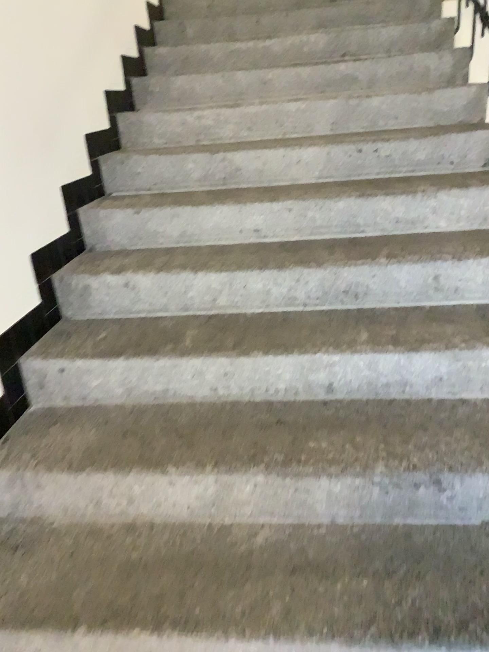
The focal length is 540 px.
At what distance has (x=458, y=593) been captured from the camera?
1070 mm

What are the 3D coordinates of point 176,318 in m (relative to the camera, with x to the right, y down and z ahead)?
(-0.21, 0.00, 1.69)

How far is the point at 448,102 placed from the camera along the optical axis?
7.58 ft

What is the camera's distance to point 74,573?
1180mm

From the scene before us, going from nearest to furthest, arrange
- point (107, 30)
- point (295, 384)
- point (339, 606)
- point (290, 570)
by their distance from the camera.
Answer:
point (339, 606)
point (290, 570)
point (295, 384)
point (107, 30)

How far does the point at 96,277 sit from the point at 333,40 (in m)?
1.95

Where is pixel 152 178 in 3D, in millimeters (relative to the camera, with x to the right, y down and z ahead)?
(-370, -574, 2213)

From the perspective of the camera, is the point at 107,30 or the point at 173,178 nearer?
the point at 173,178

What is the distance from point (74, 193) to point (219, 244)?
1.82 ft

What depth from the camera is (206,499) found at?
132cm

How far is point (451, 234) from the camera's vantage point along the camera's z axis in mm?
1856

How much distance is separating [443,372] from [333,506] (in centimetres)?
47

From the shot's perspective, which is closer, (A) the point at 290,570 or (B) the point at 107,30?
(A) the point at 290,570

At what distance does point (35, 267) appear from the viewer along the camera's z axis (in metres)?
1.65

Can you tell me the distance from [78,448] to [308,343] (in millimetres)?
660

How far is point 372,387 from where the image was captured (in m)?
1.46

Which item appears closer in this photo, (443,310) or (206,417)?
(206,417)

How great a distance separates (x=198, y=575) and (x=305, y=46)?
2.63 meters

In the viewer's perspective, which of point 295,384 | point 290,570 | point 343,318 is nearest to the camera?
point 290,570

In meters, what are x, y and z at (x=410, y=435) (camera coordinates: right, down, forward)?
(0.40, 0.28, 1.30)

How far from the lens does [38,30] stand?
5.61 ft

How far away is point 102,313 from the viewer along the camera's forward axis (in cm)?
178

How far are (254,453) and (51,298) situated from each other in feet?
2.89
